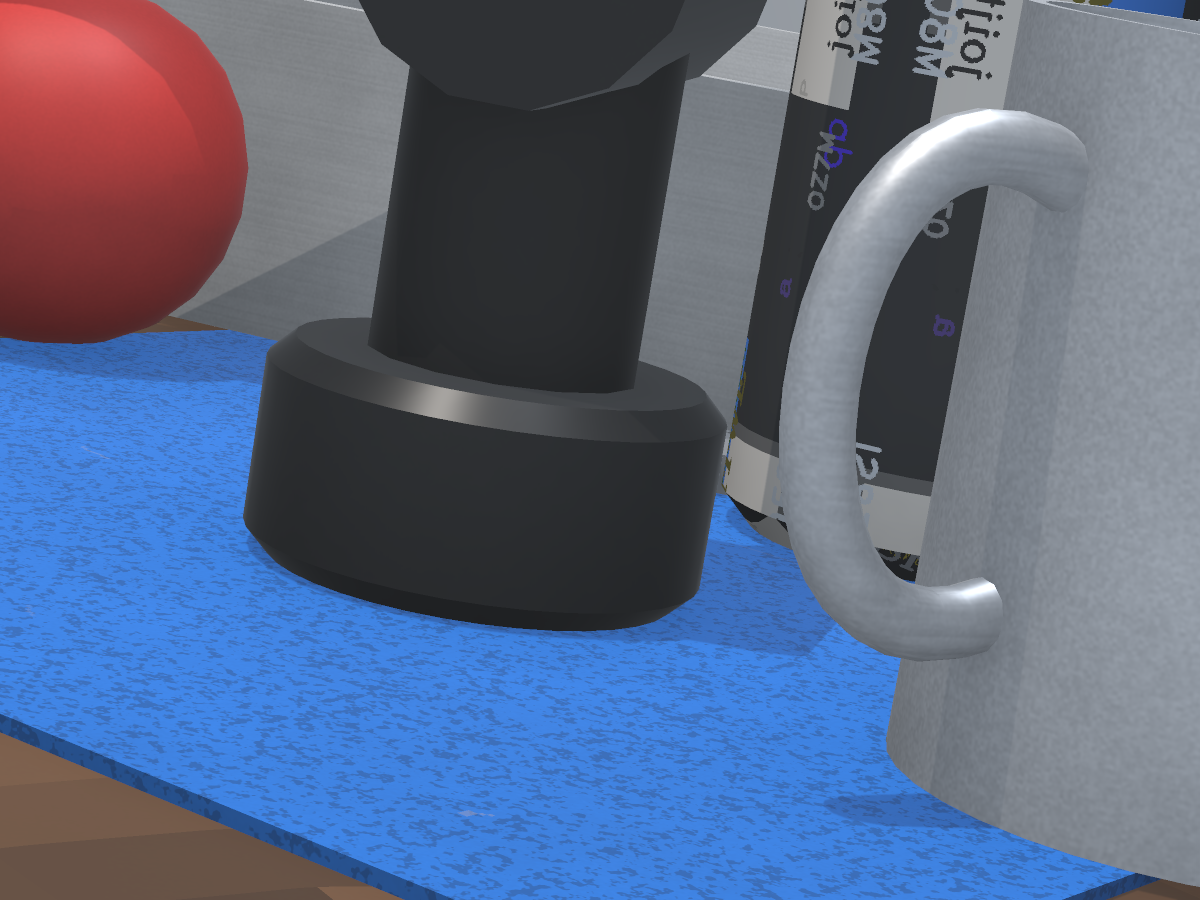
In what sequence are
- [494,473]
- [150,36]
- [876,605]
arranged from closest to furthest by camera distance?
[876,605] → [494,473] → [150,36]

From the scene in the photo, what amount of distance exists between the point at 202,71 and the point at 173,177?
0.085 ft

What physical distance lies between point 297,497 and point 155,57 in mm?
169

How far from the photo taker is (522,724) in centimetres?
43.5

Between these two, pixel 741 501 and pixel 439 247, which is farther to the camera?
pixel 741 501

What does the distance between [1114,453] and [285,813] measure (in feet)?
0.38

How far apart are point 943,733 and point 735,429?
0.534ft

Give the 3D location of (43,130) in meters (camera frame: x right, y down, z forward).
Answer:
(-0.107, -0.062, 0.616)

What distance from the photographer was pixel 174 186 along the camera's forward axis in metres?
0.63

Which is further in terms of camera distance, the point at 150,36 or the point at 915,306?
the point at 150,36

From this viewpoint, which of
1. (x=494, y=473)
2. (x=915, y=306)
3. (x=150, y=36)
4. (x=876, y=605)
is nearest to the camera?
(x=876, y=605)

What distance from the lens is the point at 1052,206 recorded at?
16.30 inches

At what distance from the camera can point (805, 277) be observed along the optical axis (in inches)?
22.29

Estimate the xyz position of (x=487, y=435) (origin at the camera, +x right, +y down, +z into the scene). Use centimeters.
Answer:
(-1.7, -0.2, 47.6)

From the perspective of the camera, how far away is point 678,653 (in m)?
0.49

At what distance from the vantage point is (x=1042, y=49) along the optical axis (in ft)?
1.39

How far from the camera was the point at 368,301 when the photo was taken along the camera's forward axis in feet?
2.29

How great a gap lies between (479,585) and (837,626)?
7.2 cm

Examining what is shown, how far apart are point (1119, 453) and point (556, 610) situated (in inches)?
4.24

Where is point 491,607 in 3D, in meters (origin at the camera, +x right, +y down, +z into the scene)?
(-0.016, 0.024, 0.482)

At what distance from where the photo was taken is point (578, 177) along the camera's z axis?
486mm

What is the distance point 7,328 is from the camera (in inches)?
25.21
